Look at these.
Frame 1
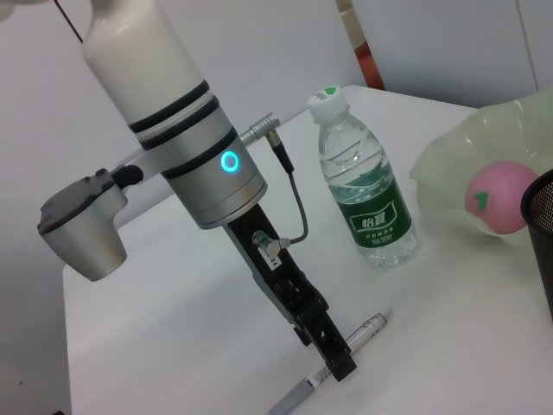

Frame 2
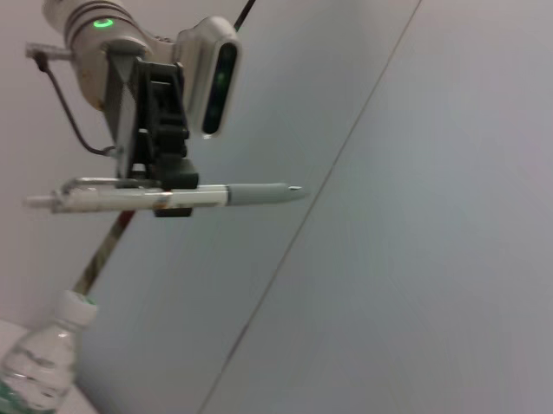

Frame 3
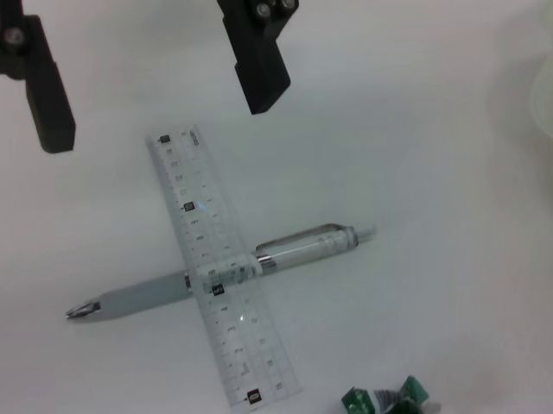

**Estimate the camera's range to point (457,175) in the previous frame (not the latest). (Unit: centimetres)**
57.3

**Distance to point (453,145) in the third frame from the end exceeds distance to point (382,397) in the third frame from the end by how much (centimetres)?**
16.0

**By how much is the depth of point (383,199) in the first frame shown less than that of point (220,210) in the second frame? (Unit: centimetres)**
34.4

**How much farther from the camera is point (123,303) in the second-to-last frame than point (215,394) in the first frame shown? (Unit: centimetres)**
39.5

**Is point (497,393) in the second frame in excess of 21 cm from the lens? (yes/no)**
yes

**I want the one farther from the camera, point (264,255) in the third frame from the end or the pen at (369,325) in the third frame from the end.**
pen at (369,325) in the third frame from the end

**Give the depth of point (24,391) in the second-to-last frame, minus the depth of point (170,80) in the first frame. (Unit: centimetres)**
11.8

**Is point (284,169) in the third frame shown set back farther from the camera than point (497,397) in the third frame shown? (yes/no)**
yes

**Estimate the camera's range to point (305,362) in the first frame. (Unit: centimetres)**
45.5

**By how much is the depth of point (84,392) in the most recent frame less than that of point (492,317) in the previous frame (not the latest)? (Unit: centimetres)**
26.3

